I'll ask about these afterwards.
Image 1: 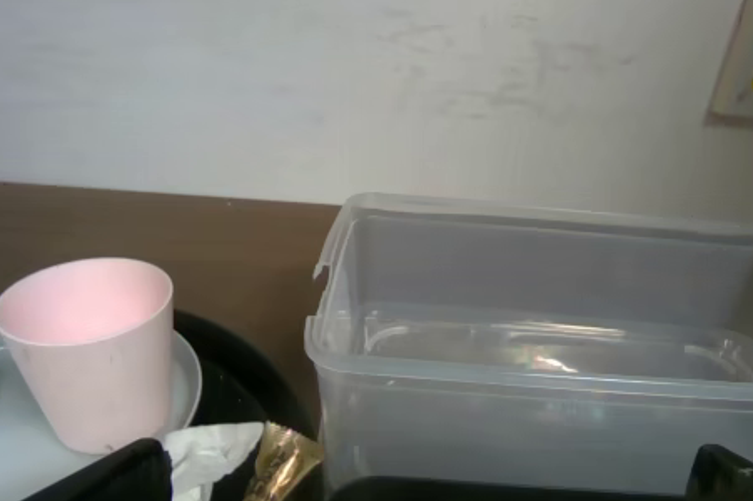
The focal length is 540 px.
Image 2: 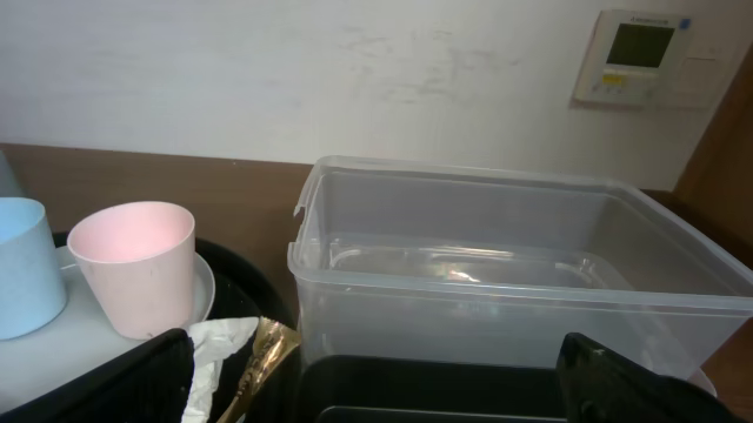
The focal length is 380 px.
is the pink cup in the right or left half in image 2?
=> Left
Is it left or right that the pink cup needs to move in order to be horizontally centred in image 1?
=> Right
